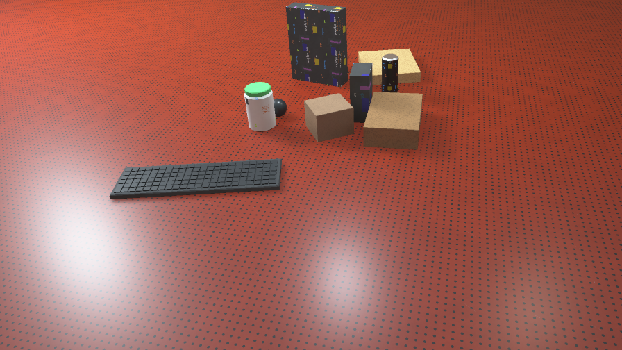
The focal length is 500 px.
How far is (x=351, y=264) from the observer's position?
1.02 m

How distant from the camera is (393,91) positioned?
1.64 metres

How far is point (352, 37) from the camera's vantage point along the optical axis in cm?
216.1

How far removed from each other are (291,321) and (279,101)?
81.9cm

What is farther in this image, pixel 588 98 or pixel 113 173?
pixel 588 98

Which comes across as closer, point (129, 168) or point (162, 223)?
point (162, 223)

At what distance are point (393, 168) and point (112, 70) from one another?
1318mm

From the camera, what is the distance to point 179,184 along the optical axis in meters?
1.28

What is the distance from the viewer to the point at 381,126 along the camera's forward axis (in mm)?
1364

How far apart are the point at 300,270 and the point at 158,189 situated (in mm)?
470

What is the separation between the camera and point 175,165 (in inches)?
53.36

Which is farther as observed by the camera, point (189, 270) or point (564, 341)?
point (189, 270)

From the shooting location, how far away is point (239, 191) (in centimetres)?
125.8

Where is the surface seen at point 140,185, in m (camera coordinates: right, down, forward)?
(-0.441, 0.026, 1.288)

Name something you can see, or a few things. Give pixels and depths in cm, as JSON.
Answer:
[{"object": "box", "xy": [318, 43], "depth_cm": 169.4}, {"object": "can", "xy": [389, 73], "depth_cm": 159.7}]

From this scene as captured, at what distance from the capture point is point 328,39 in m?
1.67

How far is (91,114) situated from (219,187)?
0.71 meters

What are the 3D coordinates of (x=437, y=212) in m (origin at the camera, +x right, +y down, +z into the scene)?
(0.291, 0.087, 1.143)
